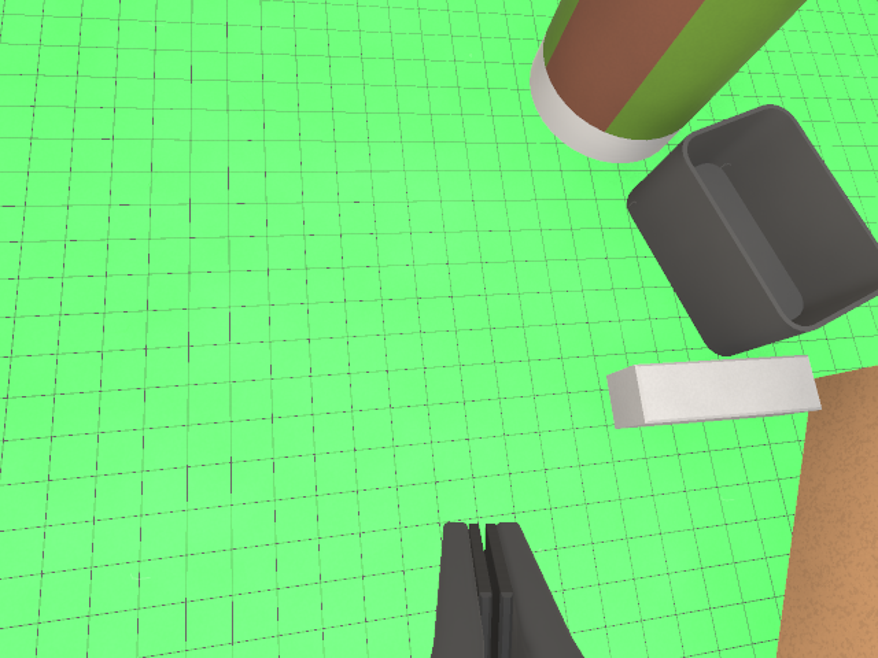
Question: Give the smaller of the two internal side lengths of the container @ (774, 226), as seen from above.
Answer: 4 cm

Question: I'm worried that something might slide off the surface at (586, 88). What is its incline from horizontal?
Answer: 90°

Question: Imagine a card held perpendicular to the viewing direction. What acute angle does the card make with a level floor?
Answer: 18°

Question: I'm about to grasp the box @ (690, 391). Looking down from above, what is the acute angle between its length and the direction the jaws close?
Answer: 5°

